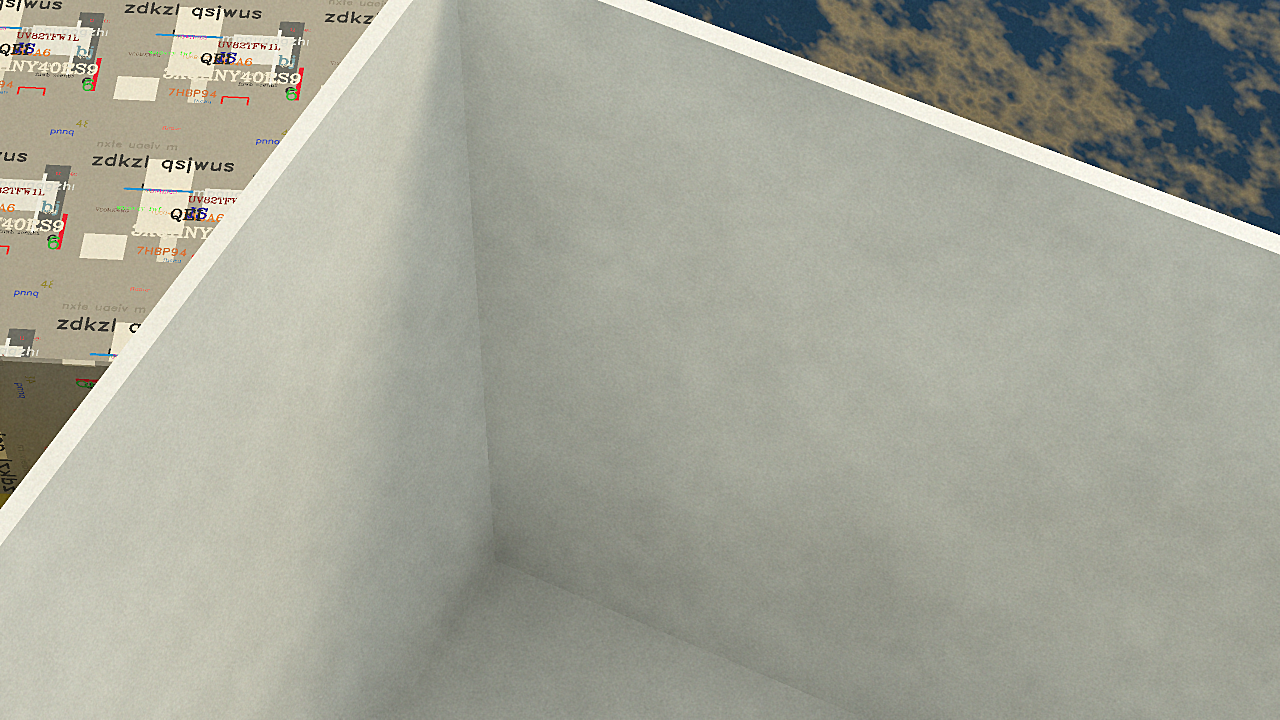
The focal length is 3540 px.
Which of point (1202, 60) and point (1059, 488) is the camera farther from? Answer: Of point (1202, 60) and point (1059, 488), the one with the larger depth is point (1202, 60).
Tell me how far into the scene point (24, 318) sits, measured from the camera. Answer: The camera is separated from point (24, 318) by 860 millimetres.
Now find how far point (232, 485) is from point (1202, 60). Answer: Point (232, 485) lies at a distance from point (1202, 60) of about 649 millimetres.
How far does point (1211, 140) lie from the point of view of this shot? Answer: From the lens, point (1211, 140) is about 1304 millimetres away.
